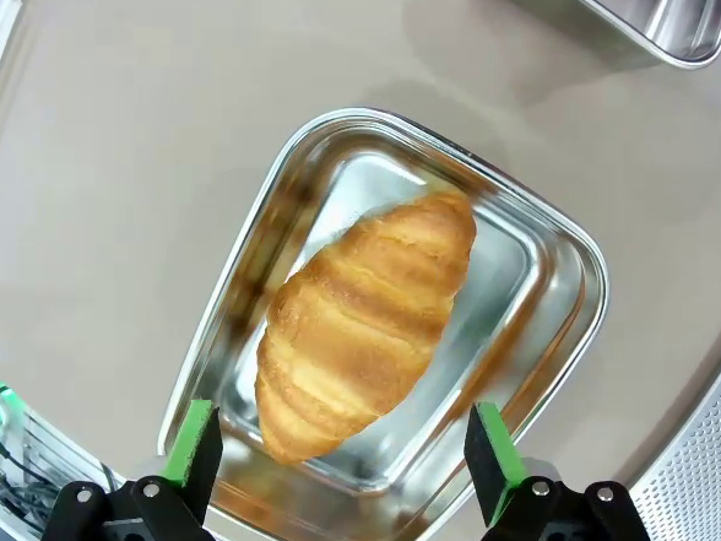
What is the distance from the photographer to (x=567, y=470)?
0.225 metres

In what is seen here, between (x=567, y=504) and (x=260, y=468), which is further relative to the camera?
(x=260, y=468)

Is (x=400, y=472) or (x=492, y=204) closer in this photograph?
(x=492, y=204)

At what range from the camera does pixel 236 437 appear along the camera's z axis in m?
0.221

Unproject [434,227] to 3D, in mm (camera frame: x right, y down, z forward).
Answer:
(28, -16, 168)

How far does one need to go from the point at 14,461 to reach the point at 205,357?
1.537 feet

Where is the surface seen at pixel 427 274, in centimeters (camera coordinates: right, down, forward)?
(2.6, 0.1, 16.9)

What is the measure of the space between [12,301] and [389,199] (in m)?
0.252

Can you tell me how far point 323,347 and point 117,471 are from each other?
21.6 centimetres

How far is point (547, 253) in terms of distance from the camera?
0.186 metres

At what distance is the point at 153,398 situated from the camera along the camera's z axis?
0.236 meters

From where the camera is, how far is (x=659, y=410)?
8.30 inches

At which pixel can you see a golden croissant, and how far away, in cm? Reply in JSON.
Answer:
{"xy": [361, 318], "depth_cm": 16.6}

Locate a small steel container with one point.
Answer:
[542, 233]

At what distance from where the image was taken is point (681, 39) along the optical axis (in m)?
0.141

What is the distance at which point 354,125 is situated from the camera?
139 mm

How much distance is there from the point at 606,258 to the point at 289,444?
0.566 feet

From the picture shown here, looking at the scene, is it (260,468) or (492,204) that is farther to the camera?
(260,468)

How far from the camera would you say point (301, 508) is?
0.203 meters
